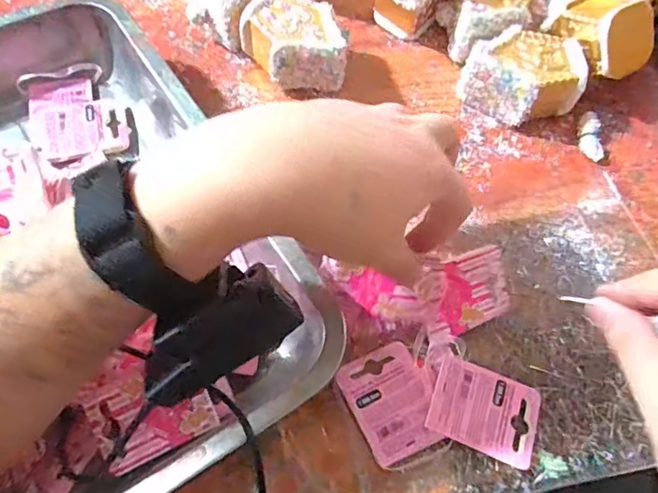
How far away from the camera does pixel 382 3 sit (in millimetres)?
444

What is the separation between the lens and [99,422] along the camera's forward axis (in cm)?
27.0

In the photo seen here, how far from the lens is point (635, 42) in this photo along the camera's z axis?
0.38 metres

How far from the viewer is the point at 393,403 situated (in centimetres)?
29.9

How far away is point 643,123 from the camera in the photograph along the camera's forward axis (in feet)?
1.38

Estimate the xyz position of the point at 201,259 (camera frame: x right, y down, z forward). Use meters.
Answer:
(-0.049, 0.005, 0.198)

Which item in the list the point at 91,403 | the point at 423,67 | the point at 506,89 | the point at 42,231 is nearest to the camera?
the point at 42,231

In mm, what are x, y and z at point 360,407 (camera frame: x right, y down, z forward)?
(18, 91, 297)

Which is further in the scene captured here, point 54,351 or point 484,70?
point 484,70

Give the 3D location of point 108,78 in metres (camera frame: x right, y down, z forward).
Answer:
(-0.173, -0.132, 0.401)

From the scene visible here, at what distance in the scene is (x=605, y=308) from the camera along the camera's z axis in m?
0.25

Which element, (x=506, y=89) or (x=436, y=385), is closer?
(x=436, y=385)

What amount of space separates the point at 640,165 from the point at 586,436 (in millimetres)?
221

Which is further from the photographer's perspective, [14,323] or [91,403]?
[91,403]

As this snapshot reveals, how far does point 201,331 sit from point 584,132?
1.094 feet

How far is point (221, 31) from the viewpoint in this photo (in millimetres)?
414

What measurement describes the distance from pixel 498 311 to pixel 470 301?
0.91 inches

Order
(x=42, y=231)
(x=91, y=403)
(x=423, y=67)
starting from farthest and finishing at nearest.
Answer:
(x=423, y=67), (x=91, y=403), (x=42, y=231)

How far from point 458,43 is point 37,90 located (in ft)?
1.08

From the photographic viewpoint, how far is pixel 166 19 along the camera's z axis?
0.44 m

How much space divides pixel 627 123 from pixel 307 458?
35.5cm

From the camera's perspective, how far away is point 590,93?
0.43 m
